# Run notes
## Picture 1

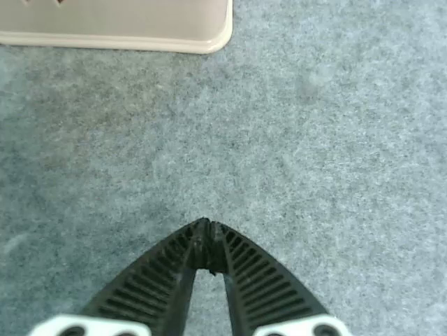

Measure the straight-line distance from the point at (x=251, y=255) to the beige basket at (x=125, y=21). Around 13.7 centimetres.
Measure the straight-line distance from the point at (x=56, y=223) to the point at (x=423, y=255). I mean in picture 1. They're about 17.7 centimetres apart.
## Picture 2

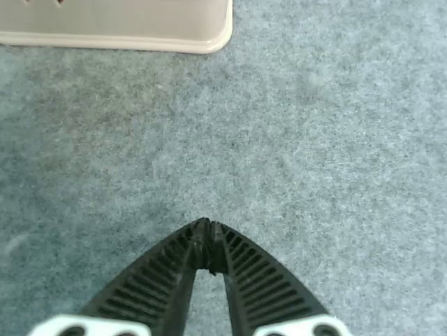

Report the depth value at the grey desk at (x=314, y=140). It's roughly 17.1 centimetres from the lens.
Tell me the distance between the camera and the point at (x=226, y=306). Close to 14.2 centimetres.
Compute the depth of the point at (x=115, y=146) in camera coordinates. It's roughly 16.2 centimetres from the lens.
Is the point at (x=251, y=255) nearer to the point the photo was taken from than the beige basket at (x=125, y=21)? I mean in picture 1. Yes.
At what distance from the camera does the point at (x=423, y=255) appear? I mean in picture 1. The depth is 15.5 centimetres.
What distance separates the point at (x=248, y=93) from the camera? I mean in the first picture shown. It's roughly 17.8 centimetres from the lens.
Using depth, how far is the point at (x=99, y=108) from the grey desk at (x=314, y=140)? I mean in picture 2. About 11.7 centimetres apart.
